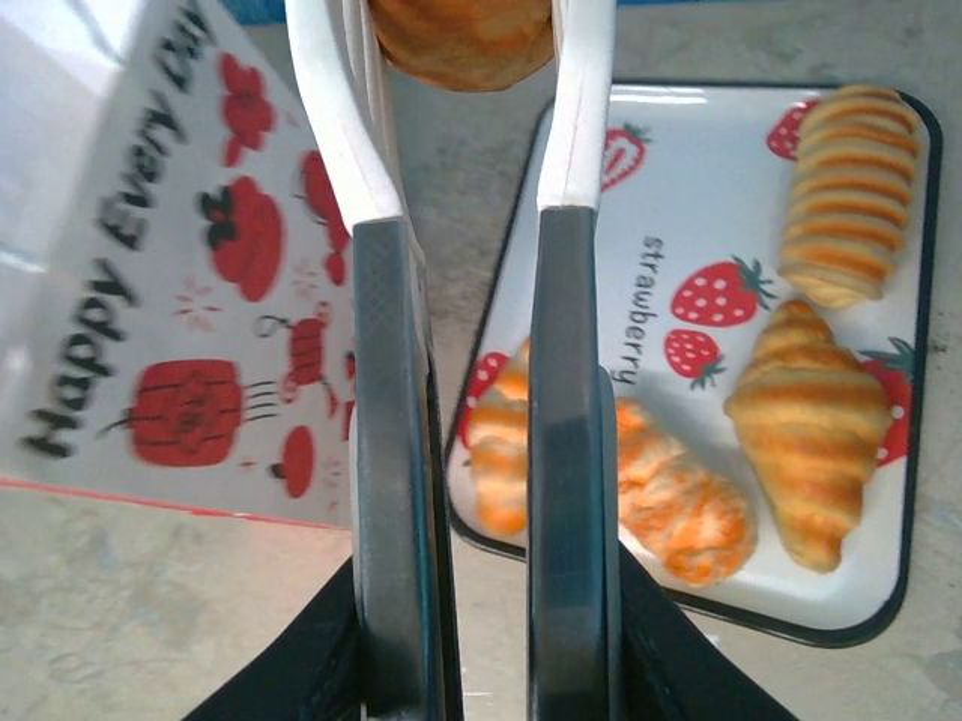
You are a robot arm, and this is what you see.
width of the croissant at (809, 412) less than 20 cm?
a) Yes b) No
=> a) Yes
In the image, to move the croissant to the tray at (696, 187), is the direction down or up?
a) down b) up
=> b) up
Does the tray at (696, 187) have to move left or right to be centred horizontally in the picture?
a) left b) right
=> a) left
